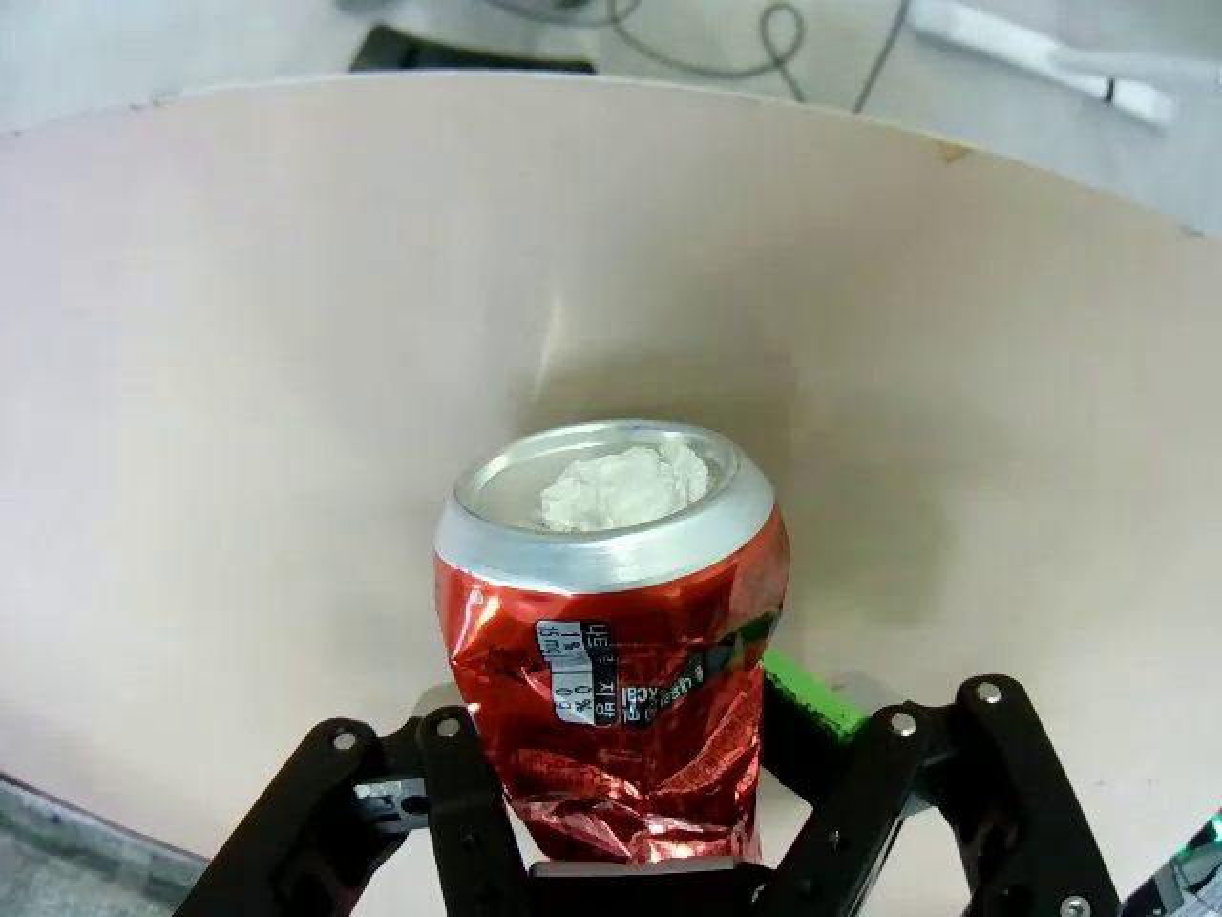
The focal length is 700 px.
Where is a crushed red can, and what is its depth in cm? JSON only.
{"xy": [604, 648], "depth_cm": 8.6}
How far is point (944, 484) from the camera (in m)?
0.132
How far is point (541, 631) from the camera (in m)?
0.086
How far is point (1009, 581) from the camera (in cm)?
14.4
